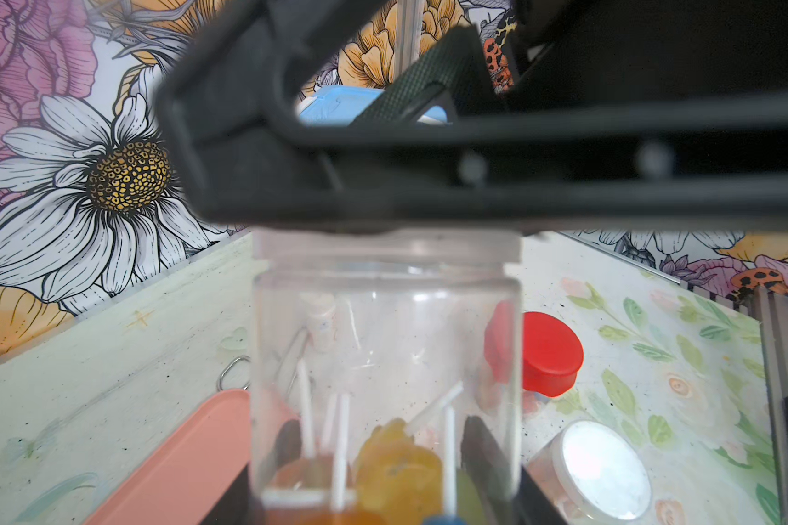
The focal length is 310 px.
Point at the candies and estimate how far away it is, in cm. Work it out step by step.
Position in the image: (398, 465)
Edges: (371, 512), (432, 451)
Span in the image = sqrt((432 - 371)^2 + (512 - 451)^2) = 86 px
Real span ≈ 1.7 cm
Distance from the camera = focal length * real span / span in the image = 310 * 1.7 / 86 = 6.1 cm
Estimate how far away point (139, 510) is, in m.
0.27
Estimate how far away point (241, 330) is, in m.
0.41
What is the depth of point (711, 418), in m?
0.35
